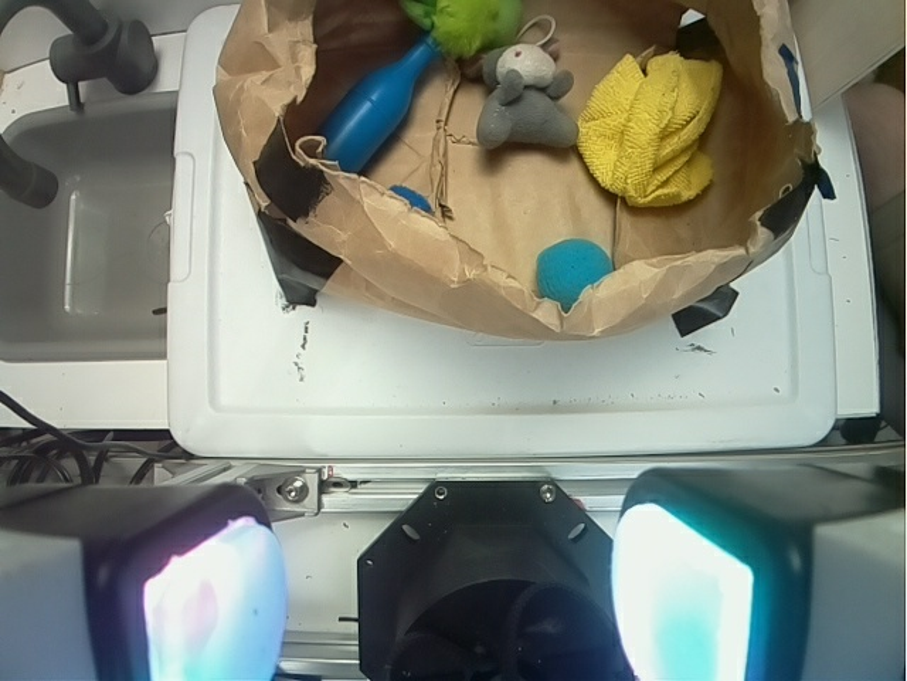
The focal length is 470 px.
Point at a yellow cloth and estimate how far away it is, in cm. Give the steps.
Position in the image: (644, 121)
Opposite edges: (578, 122), (700, 133)
Span in pixels = √((700 − 578)² + (133 − 122)²) = 122 px
Real span ≈ 6.7 cm
Depth = focal length × real span ÷ span in pixels = 470 × 6.7 ÷ 122 = 25.8 cm
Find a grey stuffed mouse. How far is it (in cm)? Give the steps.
Position in the image: (520, 112)
Opposite edges: (526, 44), (528, 142)
Span in pixels = √((528 − 526)² + (142 − 44)²) = 98 px
Real span ≈ 5.1 cm
Depth = focal length × real span ÷ span in pixels = 470 × 5.1 ÷ 98 = 24.5 cm
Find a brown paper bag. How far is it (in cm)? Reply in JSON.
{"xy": [342, 234], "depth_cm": 17.0}
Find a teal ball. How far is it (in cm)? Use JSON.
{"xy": [574, 263], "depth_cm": 24.1}
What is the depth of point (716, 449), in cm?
27.1
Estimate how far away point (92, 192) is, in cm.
31.2
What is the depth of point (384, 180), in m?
0.281
